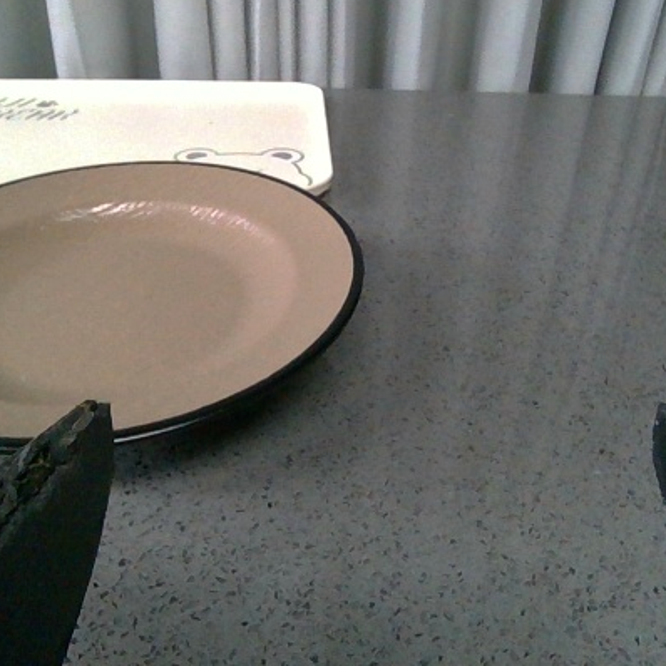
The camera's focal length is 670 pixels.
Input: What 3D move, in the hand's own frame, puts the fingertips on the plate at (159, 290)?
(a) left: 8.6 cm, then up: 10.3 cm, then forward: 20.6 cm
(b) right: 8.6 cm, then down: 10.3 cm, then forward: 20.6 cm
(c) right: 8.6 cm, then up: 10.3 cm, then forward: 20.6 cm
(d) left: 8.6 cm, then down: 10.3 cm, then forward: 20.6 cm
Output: (d)
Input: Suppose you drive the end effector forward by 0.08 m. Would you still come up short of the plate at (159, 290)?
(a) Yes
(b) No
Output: (a)
